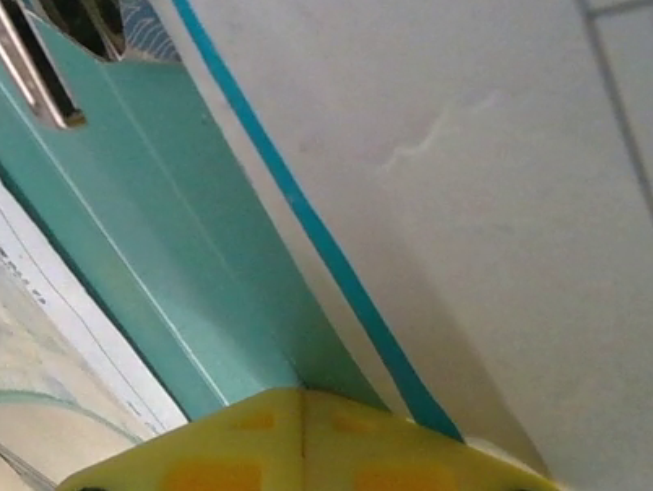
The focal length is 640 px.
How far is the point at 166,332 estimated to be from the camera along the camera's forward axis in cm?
11.2

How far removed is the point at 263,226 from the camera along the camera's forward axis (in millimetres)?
69

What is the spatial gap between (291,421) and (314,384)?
0.011 metres

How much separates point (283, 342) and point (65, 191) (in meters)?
0.041

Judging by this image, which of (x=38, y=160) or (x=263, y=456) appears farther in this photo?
(x=38, y=160)

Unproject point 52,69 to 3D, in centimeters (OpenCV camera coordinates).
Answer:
(-3.2, -2.0, 7.1)

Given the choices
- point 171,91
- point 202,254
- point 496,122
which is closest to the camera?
point 496,122

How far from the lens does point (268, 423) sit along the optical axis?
0.264ft

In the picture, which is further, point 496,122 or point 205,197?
point 205,197

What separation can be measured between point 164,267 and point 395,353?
39 millimetres

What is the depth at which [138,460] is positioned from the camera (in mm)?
70

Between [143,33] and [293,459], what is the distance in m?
0.047

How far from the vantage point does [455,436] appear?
76 millimetres

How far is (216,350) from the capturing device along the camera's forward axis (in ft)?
0.338

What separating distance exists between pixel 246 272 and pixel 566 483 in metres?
0.041

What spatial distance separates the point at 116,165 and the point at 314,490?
1.79 inches

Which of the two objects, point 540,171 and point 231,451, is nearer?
point 540,171

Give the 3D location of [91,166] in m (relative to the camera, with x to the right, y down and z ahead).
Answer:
(-0.032, -0.011, 0.085)

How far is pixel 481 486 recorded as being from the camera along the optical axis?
0.067 meters

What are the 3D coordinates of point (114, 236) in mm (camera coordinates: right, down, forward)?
(-32, -1, 96)

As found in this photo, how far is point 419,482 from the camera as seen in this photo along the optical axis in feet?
0.226

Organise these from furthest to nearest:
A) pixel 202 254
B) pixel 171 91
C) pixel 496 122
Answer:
pixel 202 254, pixel 171 91, pixel 496 122

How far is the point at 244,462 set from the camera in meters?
0.072
